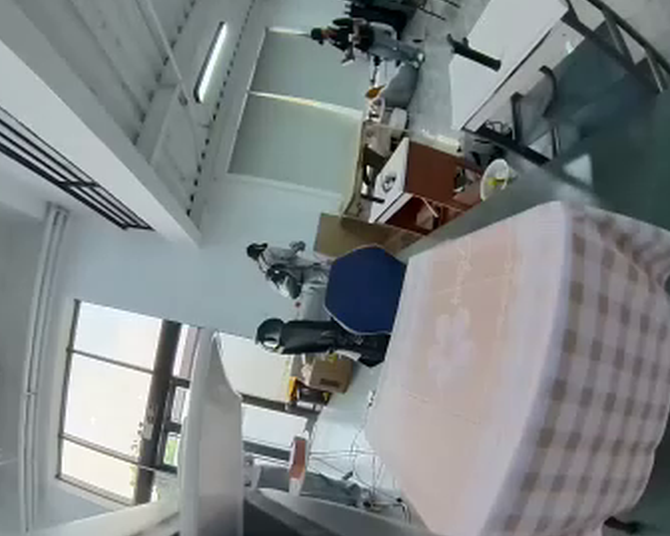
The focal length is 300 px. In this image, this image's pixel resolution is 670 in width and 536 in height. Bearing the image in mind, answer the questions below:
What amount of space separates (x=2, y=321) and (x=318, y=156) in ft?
17.837

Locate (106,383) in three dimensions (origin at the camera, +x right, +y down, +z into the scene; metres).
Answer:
(-3.470, 1.693, 3.514)

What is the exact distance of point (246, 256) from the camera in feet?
13.504

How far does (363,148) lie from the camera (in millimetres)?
4064

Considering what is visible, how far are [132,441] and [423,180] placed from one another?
198.32 inches

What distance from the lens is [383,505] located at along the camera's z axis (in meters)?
1.705

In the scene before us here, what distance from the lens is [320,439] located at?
142.70 inches

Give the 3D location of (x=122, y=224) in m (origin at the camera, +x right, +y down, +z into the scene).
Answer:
(-2.925, -0.768, 3.646)

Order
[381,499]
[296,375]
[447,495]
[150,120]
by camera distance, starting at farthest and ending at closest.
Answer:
[296,375] > [150,120] > [381,499] > [447,495]

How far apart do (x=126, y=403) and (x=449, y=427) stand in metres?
4.802

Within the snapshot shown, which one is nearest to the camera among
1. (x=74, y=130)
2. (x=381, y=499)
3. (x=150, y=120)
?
(x=74, y=130)

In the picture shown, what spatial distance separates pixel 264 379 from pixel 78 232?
3714 mm

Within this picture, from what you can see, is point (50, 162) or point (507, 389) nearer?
point (507, 389)

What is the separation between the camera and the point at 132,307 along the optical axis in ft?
11.924

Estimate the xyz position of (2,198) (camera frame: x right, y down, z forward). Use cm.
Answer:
(-377.5, -113.3, 227.8)

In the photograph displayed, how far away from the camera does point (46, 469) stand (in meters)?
2.687

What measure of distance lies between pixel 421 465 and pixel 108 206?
4028 millimetres

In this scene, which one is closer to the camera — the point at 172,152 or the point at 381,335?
the point at 381,335

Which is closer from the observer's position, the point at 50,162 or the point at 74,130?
the point at 74,130

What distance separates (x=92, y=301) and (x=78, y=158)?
285.9cm

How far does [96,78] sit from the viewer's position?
1.583 m

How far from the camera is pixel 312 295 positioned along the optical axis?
3820 millimetres

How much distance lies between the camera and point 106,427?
3.371 m
